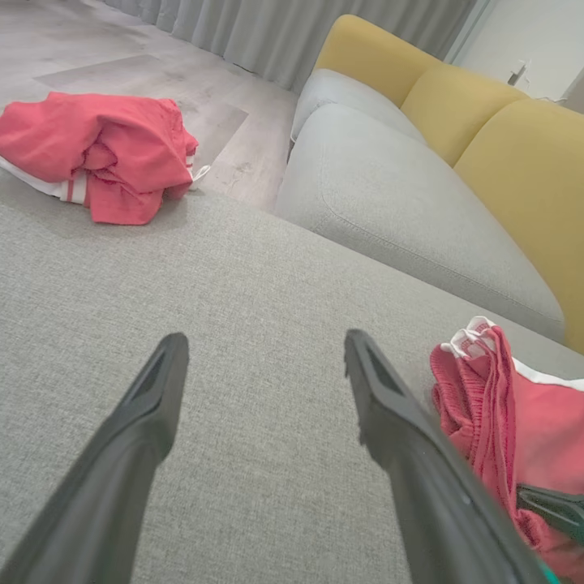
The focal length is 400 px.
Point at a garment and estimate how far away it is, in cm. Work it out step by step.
Pixel: (111, 143)
Opposite edges: (80, 202), (90, 94)
Apparent size = √((90 − 80)² + (202 − 94)²) = 108 px
Actual size ≈ 8.0 cm
Distance from the camera = focal length × actual size / apparent size = 400 × 8.0 / 108 = 29.6 cm
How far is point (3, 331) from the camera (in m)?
0.211
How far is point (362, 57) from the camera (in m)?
2.498
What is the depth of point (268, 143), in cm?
197.2
